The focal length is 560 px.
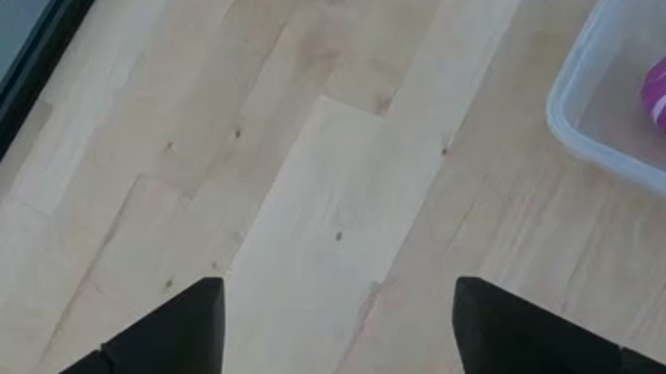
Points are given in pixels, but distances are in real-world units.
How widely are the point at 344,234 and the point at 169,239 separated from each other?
119mm

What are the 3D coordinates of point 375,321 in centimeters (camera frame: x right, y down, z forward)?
(2.5, 8.1, 33.6)

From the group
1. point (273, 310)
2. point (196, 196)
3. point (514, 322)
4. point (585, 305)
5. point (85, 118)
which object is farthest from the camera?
point (85, 118)

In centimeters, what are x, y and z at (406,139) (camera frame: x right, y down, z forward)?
(4.6, -3.0, 36.3)

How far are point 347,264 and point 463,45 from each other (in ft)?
0.526

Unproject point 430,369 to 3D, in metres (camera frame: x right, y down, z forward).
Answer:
(0.056, 0.106, 0.324)

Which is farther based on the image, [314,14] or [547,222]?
[314,14]

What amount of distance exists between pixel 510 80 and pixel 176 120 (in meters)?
0.225

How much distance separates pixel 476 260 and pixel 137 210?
22.5 centimetres

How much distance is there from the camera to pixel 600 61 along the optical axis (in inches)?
14.05

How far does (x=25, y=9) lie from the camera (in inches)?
61.13

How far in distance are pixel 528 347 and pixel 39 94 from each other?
1.425ft

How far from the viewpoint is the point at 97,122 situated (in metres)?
0.405

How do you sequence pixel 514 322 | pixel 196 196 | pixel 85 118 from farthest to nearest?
1. pixel 85 118
2. pixel 196 196
3. pixel 514 322

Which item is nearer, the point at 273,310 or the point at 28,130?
the point at 273,310

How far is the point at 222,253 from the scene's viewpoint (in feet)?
1.190

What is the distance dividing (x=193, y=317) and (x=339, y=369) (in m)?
0.265

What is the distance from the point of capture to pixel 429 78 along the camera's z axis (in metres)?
0.372

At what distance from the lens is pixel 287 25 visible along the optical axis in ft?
1.312

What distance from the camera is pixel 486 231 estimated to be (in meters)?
0.340

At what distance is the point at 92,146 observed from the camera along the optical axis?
40.0cm

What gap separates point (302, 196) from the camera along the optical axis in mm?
364
